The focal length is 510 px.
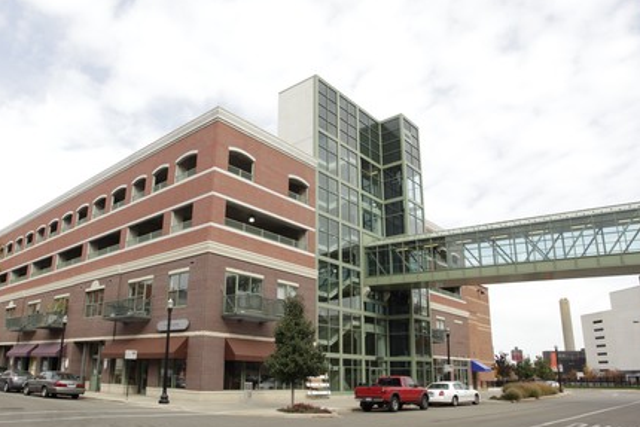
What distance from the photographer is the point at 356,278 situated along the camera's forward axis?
40.5m

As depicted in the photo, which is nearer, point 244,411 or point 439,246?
point 244,411

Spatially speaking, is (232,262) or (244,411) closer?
(244,411)

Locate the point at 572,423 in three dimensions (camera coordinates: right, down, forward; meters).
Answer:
(9.92, 8.32, 20.74)

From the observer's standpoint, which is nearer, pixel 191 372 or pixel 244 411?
pixel 244 411

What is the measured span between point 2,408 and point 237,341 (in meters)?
12.6

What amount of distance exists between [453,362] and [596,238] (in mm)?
23028

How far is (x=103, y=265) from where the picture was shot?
1492 inches

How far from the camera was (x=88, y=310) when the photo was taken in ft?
123

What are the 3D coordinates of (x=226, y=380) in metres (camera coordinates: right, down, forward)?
(-5.31, 9.51, 28.47)

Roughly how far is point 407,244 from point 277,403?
16.8m

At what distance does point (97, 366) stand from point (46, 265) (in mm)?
18239

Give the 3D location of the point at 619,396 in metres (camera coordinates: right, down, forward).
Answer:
(30.70, 18.93, 54.59)

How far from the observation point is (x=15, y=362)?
149ft

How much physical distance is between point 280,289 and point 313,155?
11771 mm

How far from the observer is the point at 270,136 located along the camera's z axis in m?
35.2

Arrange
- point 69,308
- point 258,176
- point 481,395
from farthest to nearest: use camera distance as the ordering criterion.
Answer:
point 481,395, point 69,308, point 258,176

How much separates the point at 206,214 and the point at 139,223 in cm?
895

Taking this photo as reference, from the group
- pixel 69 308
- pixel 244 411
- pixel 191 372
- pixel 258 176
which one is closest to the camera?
pixel 244 411

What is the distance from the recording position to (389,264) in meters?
41.1

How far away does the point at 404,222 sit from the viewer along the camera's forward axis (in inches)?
1786

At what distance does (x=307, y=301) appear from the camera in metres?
34.6

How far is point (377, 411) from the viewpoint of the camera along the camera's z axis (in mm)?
26221
